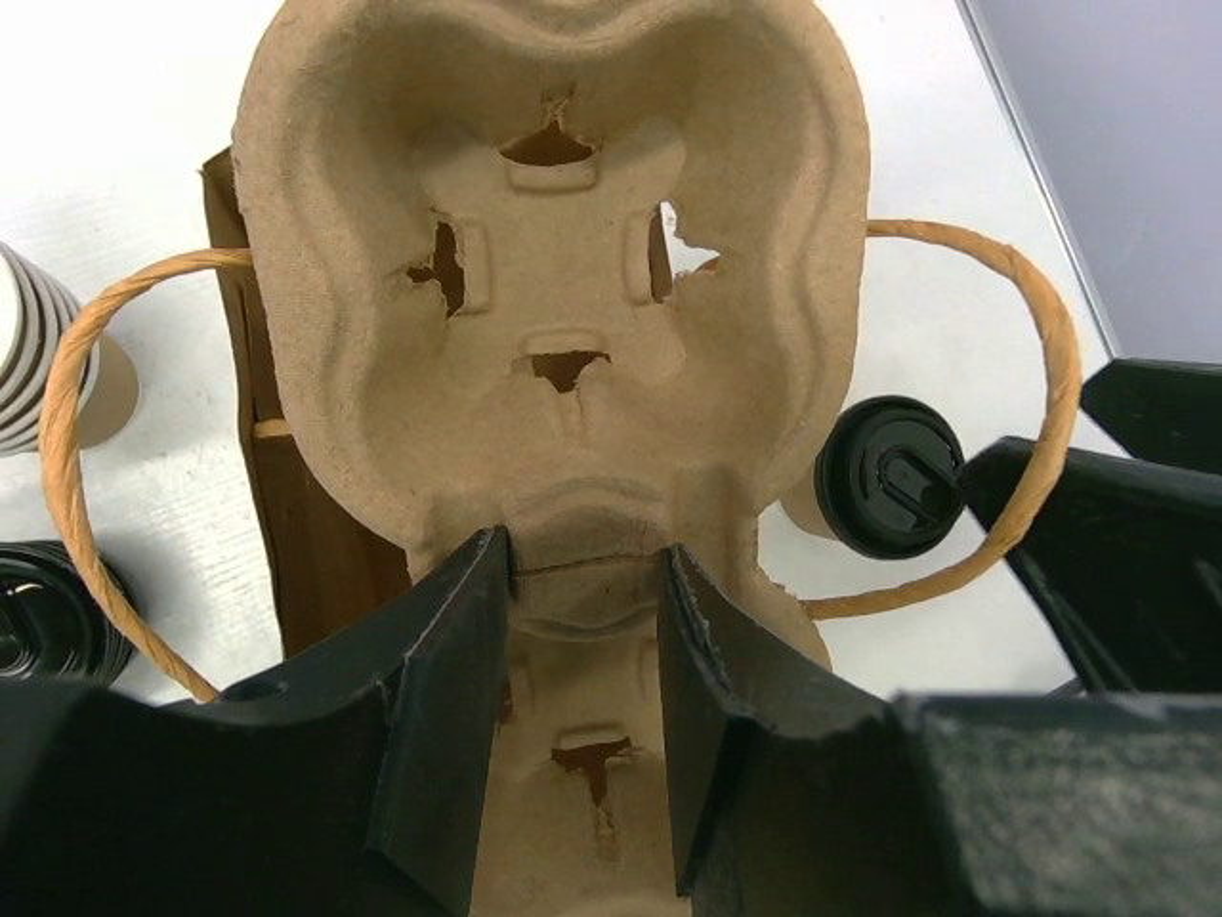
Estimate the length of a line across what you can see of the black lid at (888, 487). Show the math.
Actual span ≈ 8.9 cm
Edge pixels: (888, 396), (888, 558)
Span in pixels = 558 - 396 = 162 px
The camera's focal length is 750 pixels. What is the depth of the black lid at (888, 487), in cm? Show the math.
Depth = focal length · actual span / span in pixels = 750 · 8.9 / 162 = 41.2 cm
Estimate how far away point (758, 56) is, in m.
0.129
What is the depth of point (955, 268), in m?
0.539
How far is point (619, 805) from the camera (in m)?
0.181
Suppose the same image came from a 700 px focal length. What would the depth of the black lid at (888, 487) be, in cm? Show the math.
Depth = focal length · actual span / span in pixels = 700 · 8.9 / 162 = 38.5 cm
